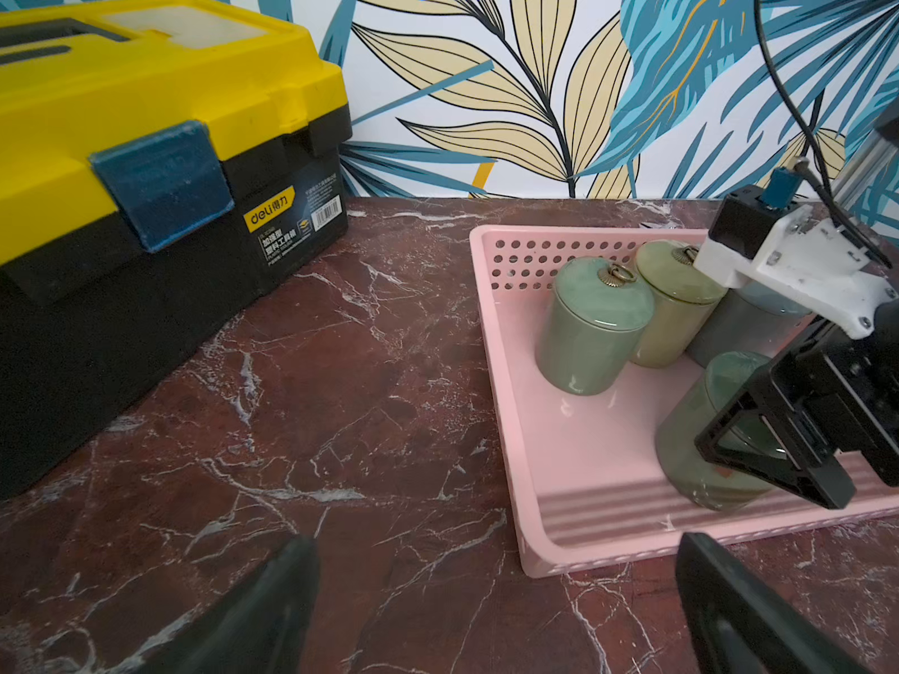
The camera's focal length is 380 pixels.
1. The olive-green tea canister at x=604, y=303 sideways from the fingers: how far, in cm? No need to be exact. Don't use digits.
right by eight centimetres
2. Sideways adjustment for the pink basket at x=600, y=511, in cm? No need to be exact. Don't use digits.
right by eight centimetres
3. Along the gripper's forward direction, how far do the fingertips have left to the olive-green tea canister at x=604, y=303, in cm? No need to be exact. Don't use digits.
twenty centimetres
